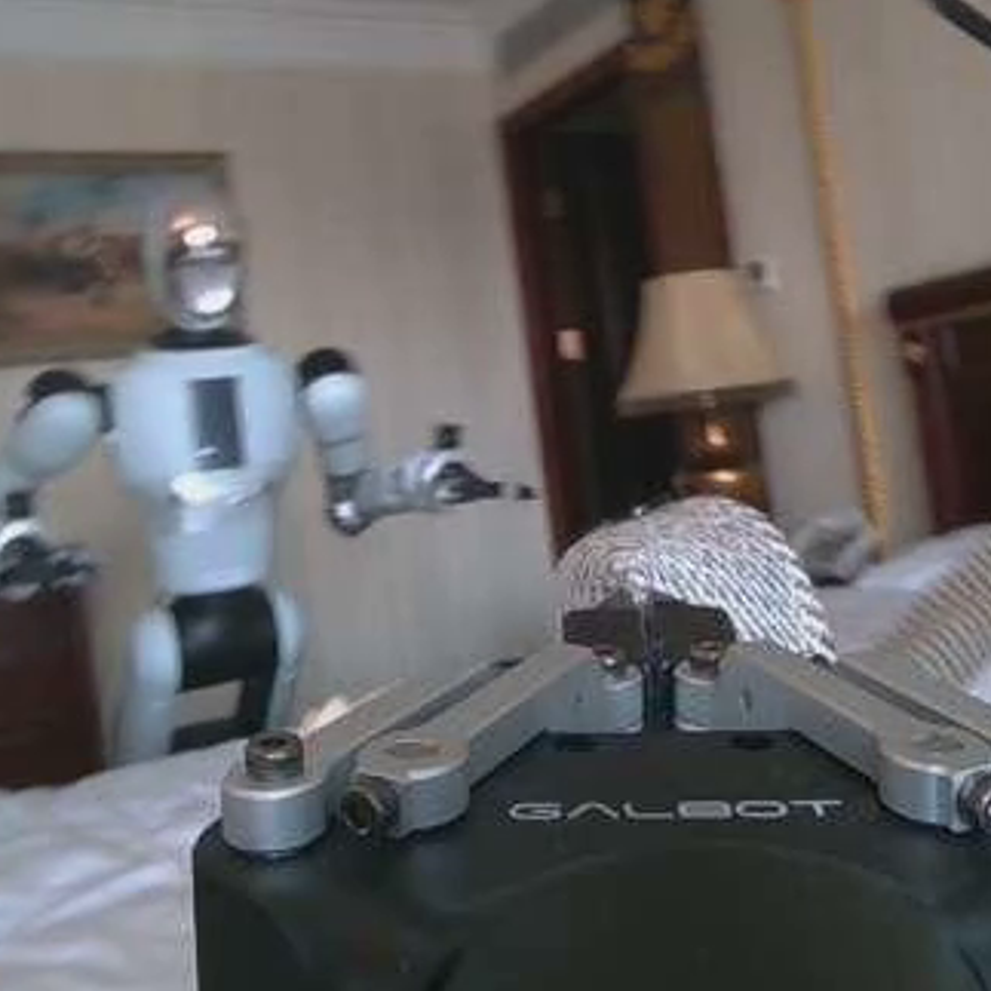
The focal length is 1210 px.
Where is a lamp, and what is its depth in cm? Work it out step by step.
Pixel: (701, 363)
Endpoints: (631, 370), (773, 392)
Apparent size = √((773 − 631)² + (392 − 370)²) = 144 px
Real size ≈ 34.6 cm
Depth = focal length × real size / apparent size = 1210 × 34.6 / 144 = 290.7 cm
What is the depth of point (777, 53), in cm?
300.7
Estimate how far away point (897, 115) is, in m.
2.69
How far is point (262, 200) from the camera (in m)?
3.83
